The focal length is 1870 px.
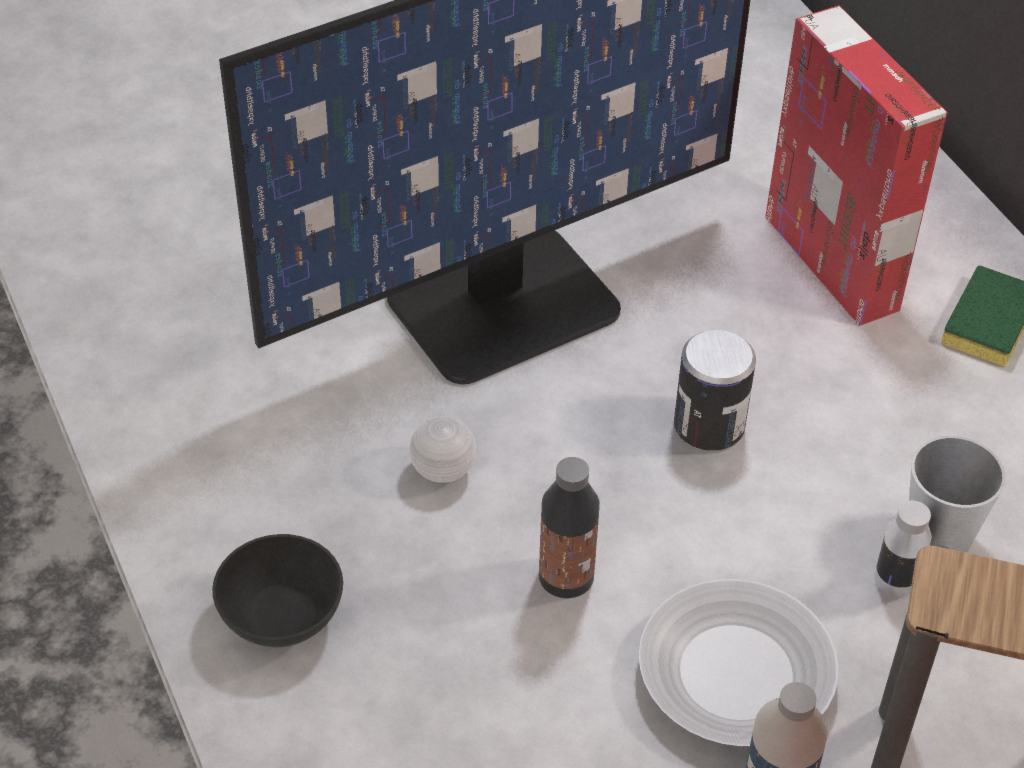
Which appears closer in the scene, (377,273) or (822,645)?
(822,645)

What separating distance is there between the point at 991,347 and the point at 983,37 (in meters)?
0.385

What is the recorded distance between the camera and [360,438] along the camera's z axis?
75.57 inches

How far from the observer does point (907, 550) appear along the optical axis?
1741 millimetres

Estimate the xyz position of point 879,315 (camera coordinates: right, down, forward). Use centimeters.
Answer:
(40.2, -7.5, 204.2)

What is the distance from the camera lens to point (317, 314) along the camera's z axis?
6.216 feet

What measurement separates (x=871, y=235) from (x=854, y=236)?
1.36 inches

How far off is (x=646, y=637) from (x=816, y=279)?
54.6cm

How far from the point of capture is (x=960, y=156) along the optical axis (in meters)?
2.250

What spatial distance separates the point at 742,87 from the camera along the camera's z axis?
2.316 metres

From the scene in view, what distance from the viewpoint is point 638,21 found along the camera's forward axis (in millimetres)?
1859

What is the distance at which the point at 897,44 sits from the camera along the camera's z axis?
90.60 inches

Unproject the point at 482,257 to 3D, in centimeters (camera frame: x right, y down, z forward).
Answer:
(-3.1, -13.4, 197.3)

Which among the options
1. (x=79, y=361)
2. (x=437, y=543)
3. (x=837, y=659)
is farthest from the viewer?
(x=79, y=361)

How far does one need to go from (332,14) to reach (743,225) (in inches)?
24.95

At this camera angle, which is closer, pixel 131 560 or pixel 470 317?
pixel 131 560

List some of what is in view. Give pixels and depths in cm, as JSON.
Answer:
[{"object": "monitor", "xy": [467, 160], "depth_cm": 186.1}, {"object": "box", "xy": [852, 163], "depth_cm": 193.9}]

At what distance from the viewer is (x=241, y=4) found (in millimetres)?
2417
